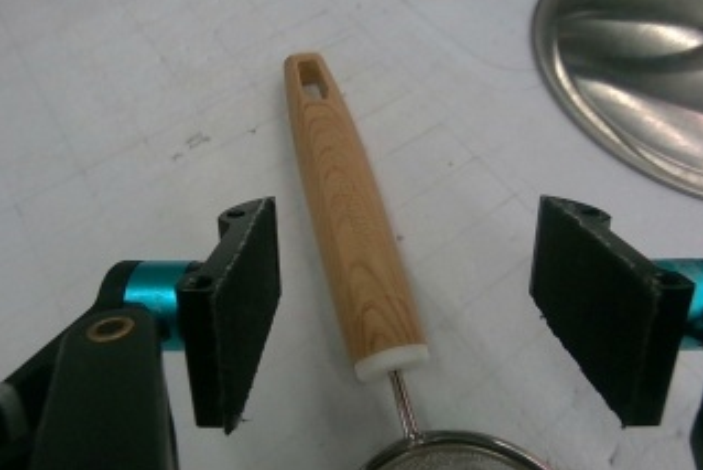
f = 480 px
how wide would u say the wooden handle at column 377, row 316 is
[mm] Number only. 21
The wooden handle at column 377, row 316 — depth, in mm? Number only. 124
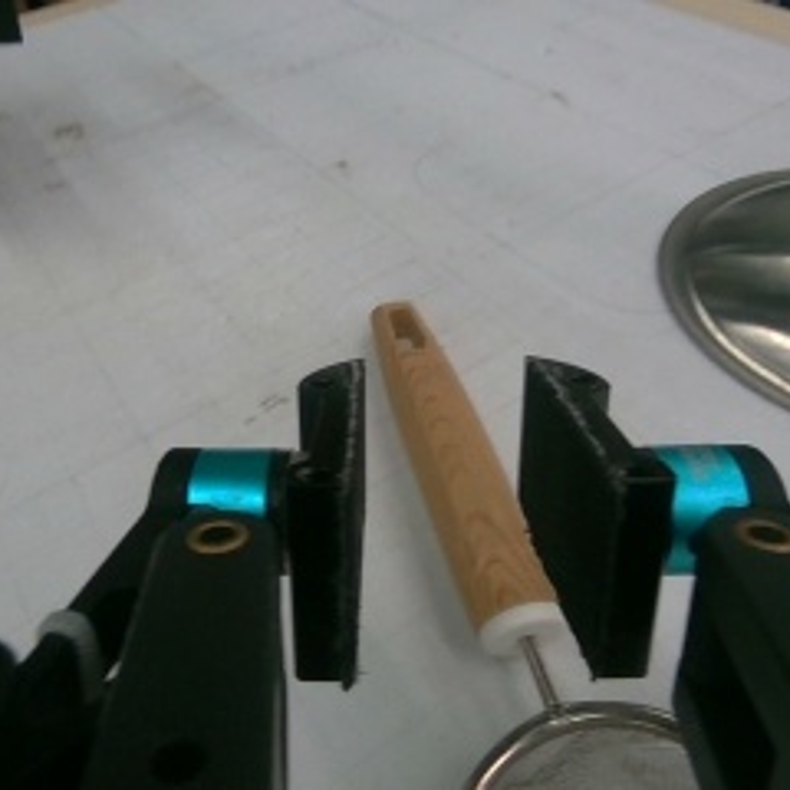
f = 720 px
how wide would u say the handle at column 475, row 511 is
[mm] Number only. 20
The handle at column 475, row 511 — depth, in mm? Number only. 171
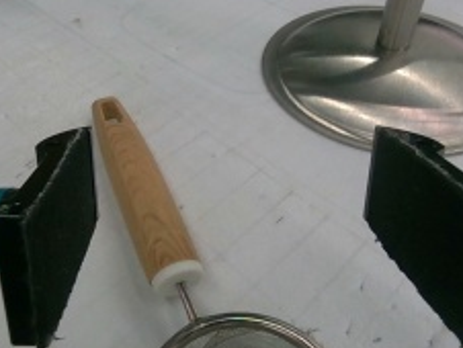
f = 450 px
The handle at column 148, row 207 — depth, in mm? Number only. 181
